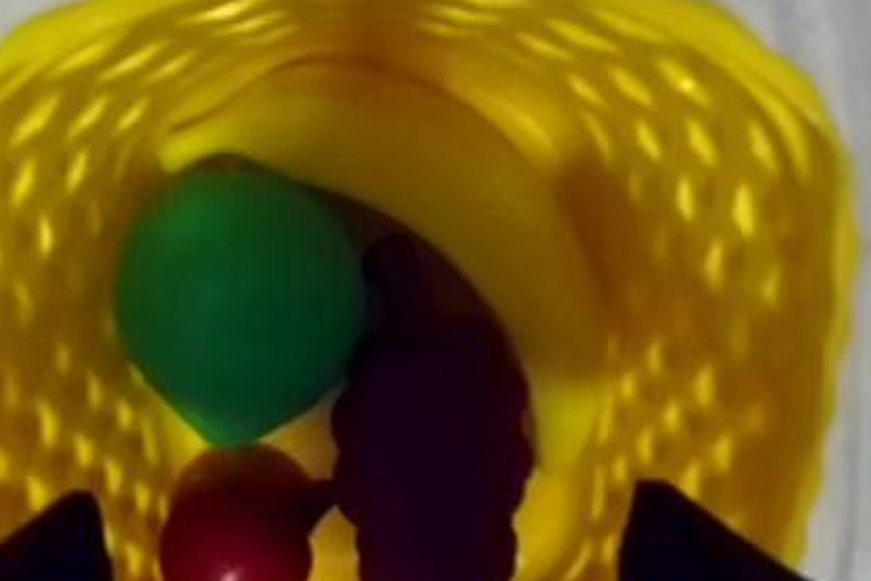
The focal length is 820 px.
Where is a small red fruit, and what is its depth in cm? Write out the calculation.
Pixel: (249, 504)
Endpoints: (169, 513), (312, 560)
Apparent span = sqrt((312 - 169)**2 + (560 - 513)**2) = 151 px
Physical span ~ 4.4 cm
Depth = focal length * physical span / apparent span = 820 * 4.4 / 151 = 23.9 cm
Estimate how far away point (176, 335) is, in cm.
16.9
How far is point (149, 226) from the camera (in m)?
0.173
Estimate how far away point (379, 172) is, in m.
0.188
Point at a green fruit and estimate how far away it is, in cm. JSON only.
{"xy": [239, 287], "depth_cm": 16.7}
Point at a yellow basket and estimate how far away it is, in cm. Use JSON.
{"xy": [473, 82], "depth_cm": 19.8}
